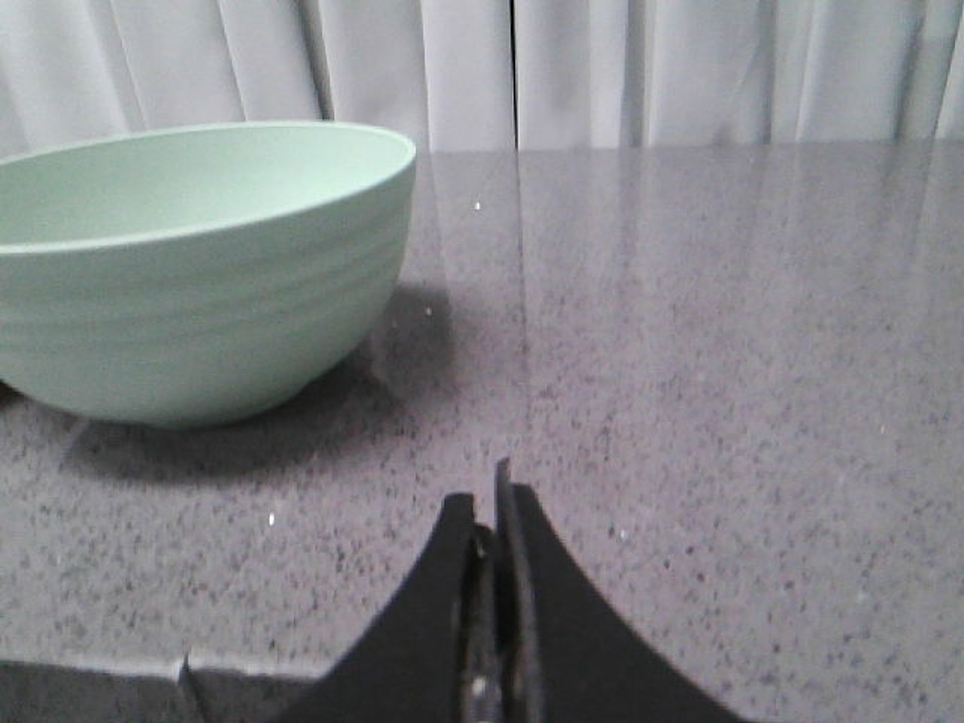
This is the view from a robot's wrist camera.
Operator: The bowl seen at (192,270) is the target. How far do I shift sideways and vertically to align?
A: left by 0.090 m, up by 0.013 m
B: right by 0.090 m, up by 0.013 m
Robot: A
Operator: What is the depth gap between the gripper fingertips and the bowl seen at (192,270), along the approach direction only?
A: 0.181 m
B: 0.120 m
Robot: B
